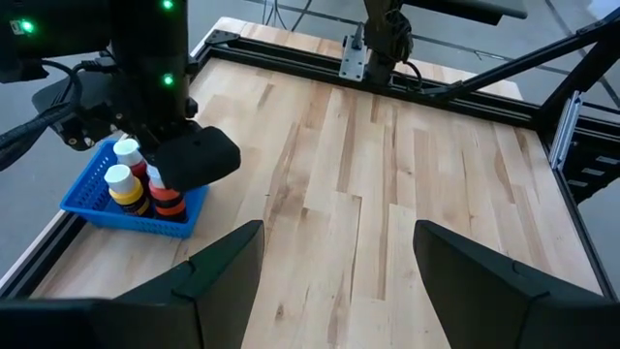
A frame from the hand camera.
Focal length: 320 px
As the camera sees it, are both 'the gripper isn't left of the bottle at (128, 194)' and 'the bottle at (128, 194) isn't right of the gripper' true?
yes

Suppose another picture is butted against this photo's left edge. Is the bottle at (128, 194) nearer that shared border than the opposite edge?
yes

